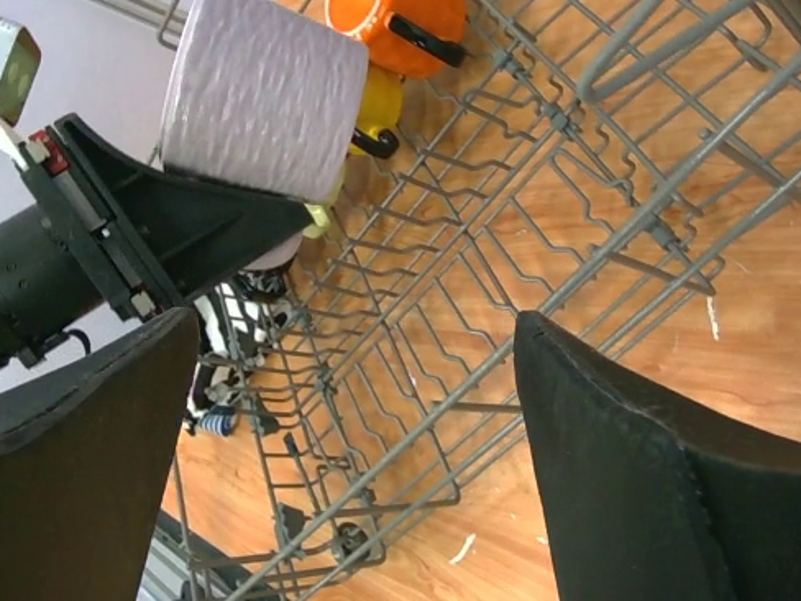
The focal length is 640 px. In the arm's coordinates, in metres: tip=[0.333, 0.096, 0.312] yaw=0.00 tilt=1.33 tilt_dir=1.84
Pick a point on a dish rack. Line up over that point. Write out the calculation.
Dish rack: at (599, 181)
Going straight down, the gripper lands at: (774, 407)
Offset right in the image ≈ -0.070 m
Offset up in the image ≈ 0.149 m
Image right, in the arm's axes = (cos(yaw), sin(yaw)) = (cos(0.00), sin(0.00)) = (1.000, 0.000)
Image up, in the arm's axes = (-sin(yaw), cos(yaw)) = (0.000, 1.000)
Move = offset right · image right + offset up · image up = -0.070 · (1.000, 0.000) + 0.149 · (0.000, 1.000) = (-0.070, 0.149) m
Goal = tip + move = (0.333, 0.096) + (-0.070, 0.149) = (0.263, 0.245) m
Distance to move = √((-0.070)² + 0.149²) = 0.165 m
Lined up already (within 0.02 m)? 0.165 ≥ 0.02, so no
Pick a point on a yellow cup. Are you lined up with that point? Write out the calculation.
Yellow cup: at (376, 115)
Going straight down, the gripper lands at: (774, 407)
Offset right in the image ≈ -0.244 m
Offset up in the image ≈ 0.257 m
Image right, in the arm's axes = (cos(yaw), sin(yaw)) = (cos(0.00), sin(0.00)) = (1.000, 0.000)
Image up, in the arm's axes = (-sin(yaw), cos(yaw)) = (0.000, 1.000)
Move = offset right · image right + offset up · image up = -0.244 · (1.000, 0.000) + 0.257 · (0.000, 1.000) = (-0.244, 0.257) m
Goal = tip + move = (0.333, 0.096) + (-0.244, 0.257) = (0.089, 0.353) m
Distance to move = √((-0.244)² + 0.257²) = 0.354 m
Lined up (within 0.02 m)? 0.354 ≥ 0.02, so no
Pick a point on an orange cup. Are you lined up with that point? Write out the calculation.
Orange cup: at (386, 9)
Going straight down, the gripper lands at: (774, 407)
Offset right in the image ≈ -0.172 m
Offset up in the image ≈ 0.294 m
Image right, in the arm's axes = (cos(yaw), sin(yaw)) = (cos(0.00), sin(0.00)) = (1.000, 0.000)
Image up, in the arm's axes = (-sin(yaw), cos(yaw)) = (0.000, 1.000)
Move = offset right · image right + offset up · image up = -0.172 · (1.000, 0.000) + 0.294 · (0.000, 1.000) = (-0.172, 0.294) m
Goal = tip + move = (0.333, 0.096) + (-0.172, 0.294) = (0.161, 0.390) m
Distance to move = √((-0.172)² + 0.294²) = 0.341 m
Lined up (within 0.02 m)? 0.341 ≥ 0.02, so no
